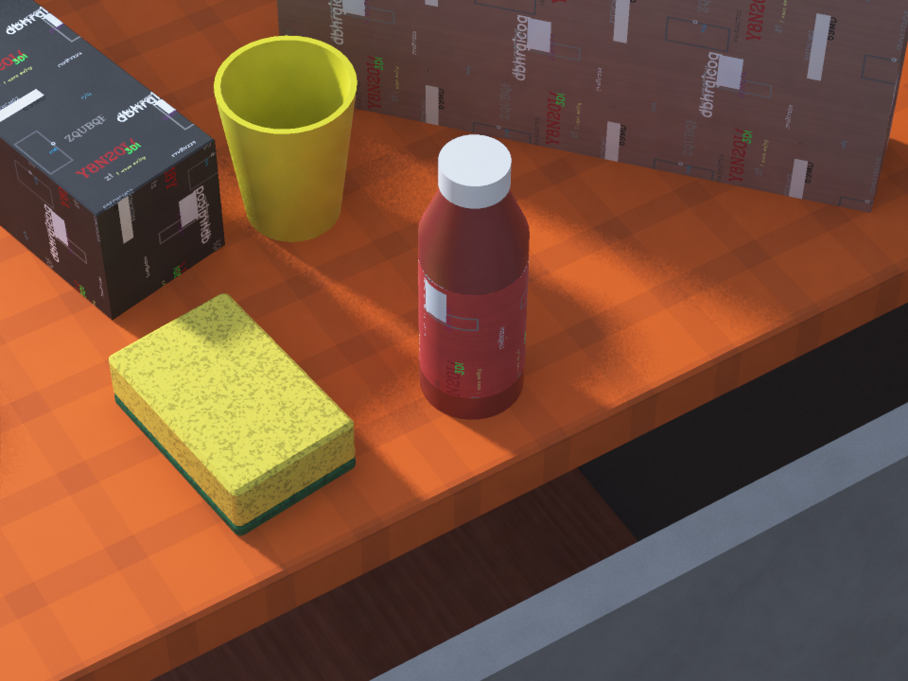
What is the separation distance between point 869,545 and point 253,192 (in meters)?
0.357

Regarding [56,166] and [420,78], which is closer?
[56,166]

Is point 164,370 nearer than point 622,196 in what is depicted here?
Yes

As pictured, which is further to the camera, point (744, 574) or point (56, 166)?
point (56, 166)

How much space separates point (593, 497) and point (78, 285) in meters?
0.892

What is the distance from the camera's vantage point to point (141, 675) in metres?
1.035

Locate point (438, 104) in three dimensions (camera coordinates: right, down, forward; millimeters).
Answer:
(-8, -116, 1210)

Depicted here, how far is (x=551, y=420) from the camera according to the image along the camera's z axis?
1.099 meters

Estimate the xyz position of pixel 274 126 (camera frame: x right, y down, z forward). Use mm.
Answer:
(-86, -102, 1174)

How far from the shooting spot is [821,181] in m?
1.176

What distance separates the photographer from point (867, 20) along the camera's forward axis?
1.096 metres

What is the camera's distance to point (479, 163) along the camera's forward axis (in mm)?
1008

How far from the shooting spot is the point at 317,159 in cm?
112.3

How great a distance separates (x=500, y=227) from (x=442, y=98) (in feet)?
0.662

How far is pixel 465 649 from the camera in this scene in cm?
85.2

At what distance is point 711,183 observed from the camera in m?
1.196

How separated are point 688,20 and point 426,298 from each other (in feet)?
0.620
